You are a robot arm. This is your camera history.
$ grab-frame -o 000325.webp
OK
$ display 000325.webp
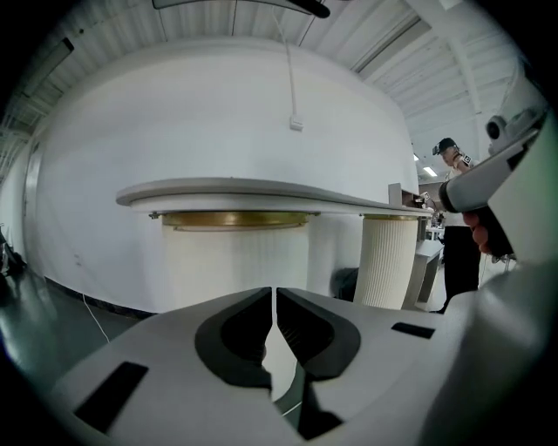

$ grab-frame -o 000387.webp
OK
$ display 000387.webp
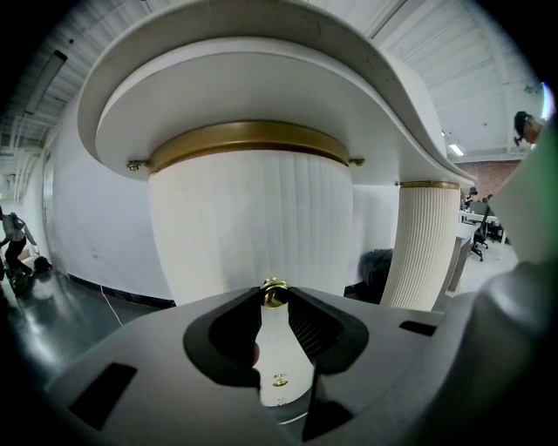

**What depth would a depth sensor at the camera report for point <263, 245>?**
110 millimeters.

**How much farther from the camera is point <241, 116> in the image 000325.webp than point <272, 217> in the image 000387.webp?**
561 millimeters.

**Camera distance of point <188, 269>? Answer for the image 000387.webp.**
105 millimeters.

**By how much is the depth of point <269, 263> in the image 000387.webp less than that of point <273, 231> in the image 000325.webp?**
94 millimeters.

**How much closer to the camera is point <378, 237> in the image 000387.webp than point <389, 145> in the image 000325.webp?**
307 millimeters.

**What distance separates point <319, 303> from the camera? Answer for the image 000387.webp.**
72 millimeters.

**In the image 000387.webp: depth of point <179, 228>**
101 millimeters.

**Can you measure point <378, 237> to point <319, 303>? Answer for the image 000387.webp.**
946 millimeters.

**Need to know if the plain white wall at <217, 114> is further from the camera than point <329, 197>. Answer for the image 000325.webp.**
Yes.

